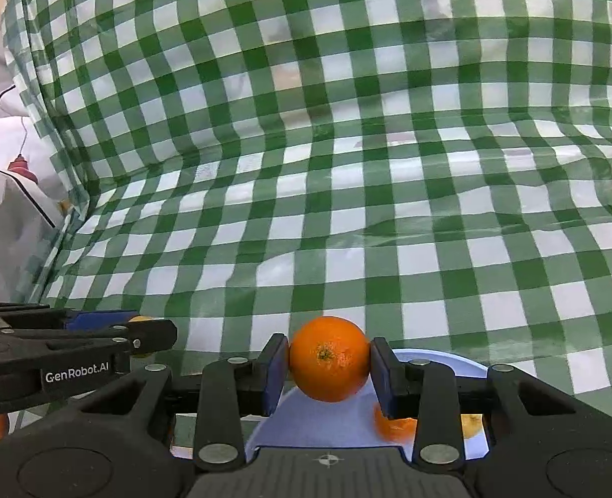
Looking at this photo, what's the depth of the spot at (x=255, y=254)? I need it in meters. I'd estimate 0.350 meters.
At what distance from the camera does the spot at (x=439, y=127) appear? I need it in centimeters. Estimated at 40.4 centimeters.
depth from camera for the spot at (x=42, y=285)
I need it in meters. Estimated at 0.397 meters.
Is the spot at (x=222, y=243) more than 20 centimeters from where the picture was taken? yep
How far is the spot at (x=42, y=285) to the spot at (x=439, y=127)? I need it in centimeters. My estimate is 53.1 centimeters.
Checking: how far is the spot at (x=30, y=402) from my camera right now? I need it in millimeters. 100 millimeters.
